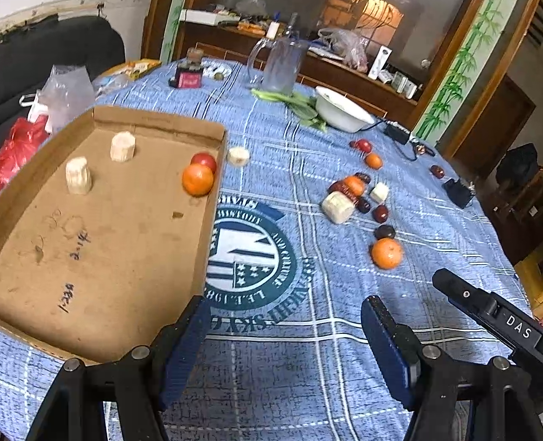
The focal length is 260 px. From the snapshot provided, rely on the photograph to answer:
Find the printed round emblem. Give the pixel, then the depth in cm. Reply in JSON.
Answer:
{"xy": [251, 261], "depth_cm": 23.7}

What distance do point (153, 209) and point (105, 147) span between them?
0.135 meters

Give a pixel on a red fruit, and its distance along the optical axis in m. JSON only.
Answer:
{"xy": [204, 160], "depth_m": 0.276}

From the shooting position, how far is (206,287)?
0.205 m

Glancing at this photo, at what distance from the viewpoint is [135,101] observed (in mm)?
364

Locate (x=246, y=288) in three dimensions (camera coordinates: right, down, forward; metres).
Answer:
(-0.022, 0.058, 0.214)

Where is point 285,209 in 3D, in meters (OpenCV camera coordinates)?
(0.016, -0.013, 0.302)

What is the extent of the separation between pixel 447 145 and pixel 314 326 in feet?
4.117

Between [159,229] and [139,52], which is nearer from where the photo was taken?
[159,229]

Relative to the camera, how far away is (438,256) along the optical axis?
33.4cm

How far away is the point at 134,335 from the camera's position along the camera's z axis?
0.503ft

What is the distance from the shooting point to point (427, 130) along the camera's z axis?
1.117 m

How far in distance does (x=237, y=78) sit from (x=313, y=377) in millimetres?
653

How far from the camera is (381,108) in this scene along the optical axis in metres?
0.999

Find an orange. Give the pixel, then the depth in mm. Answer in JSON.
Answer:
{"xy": [197, 179], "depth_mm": 254}

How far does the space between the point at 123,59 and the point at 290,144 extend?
1268mm

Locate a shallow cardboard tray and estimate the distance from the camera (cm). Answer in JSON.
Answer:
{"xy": [89, 241], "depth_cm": 18.7}

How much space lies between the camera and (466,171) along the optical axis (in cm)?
352.4

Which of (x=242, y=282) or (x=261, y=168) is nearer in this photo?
(x=242, y=282)

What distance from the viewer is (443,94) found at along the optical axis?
37.96 inches

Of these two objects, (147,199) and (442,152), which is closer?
(147,199)
